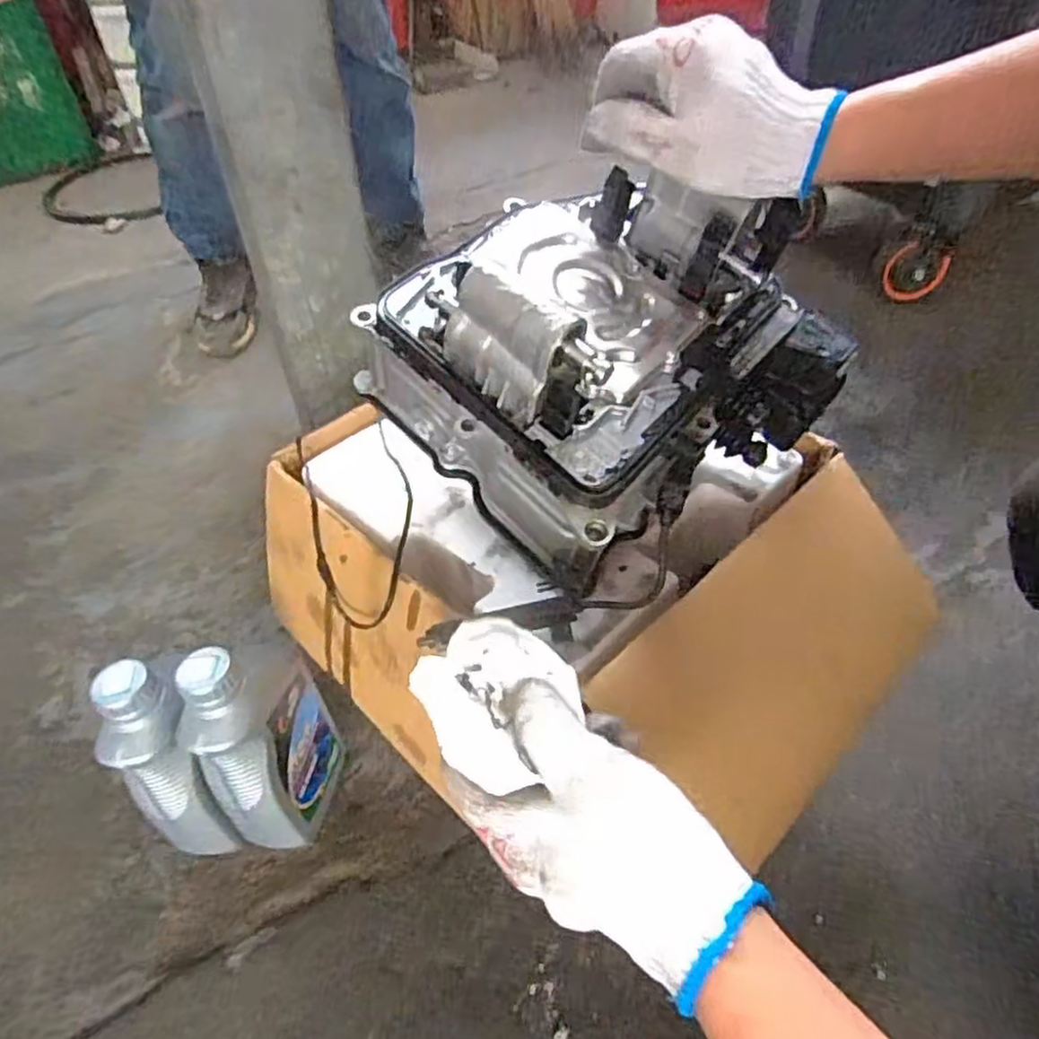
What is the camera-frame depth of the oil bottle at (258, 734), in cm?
57.8
